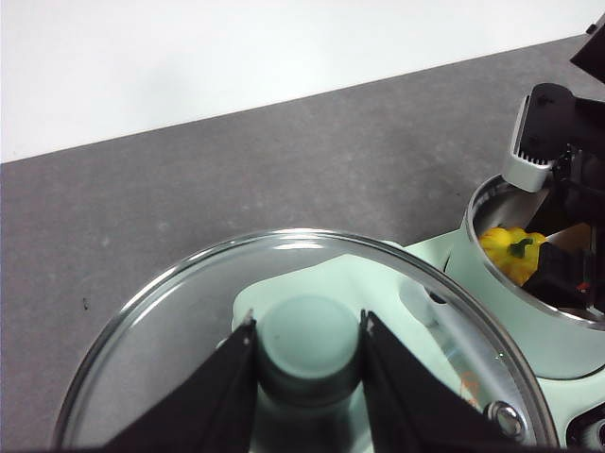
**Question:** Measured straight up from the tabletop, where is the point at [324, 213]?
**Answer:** 0 mm

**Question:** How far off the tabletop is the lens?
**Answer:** 388 mm

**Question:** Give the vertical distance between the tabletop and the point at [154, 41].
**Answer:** 129 mm

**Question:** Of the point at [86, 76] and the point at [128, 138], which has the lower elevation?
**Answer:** the point at [128, 138]

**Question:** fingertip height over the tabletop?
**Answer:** 277 mm

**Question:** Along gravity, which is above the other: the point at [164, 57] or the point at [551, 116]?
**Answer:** the point at [551, 116]

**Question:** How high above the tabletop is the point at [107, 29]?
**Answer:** 153 mm

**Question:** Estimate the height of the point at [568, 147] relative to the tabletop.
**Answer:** 216 mm

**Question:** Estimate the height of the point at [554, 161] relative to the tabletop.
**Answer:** 210 mm

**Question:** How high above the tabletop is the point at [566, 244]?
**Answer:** 145 mm

